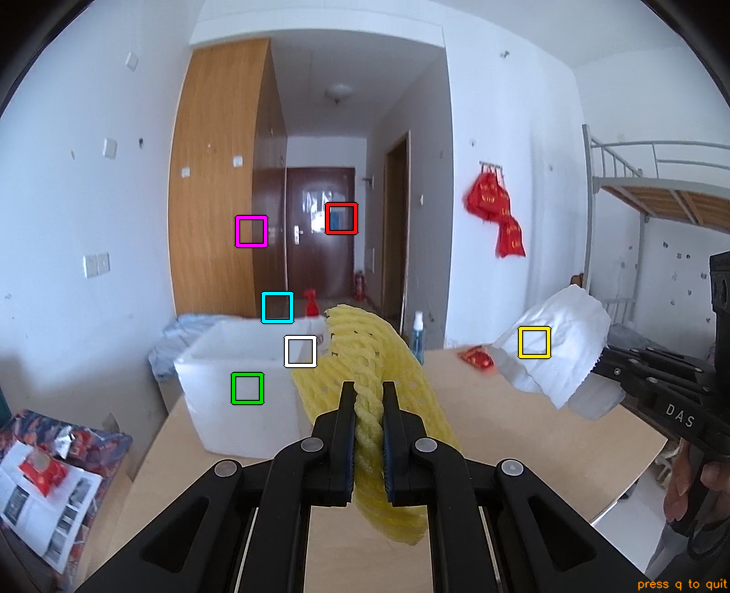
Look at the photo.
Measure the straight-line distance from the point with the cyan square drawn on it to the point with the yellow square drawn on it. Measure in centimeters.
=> 291.6 centimeters
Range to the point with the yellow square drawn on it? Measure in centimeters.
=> 14.1 centimeters
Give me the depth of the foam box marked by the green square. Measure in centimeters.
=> 31.9 centimeters
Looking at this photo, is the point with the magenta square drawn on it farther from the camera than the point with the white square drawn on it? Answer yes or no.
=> yes
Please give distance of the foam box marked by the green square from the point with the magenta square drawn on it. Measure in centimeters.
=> 149.3 centimeters
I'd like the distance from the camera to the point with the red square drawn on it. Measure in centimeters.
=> 403.2 centimeters
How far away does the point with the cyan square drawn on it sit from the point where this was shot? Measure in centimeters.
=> 286.1 centimeters
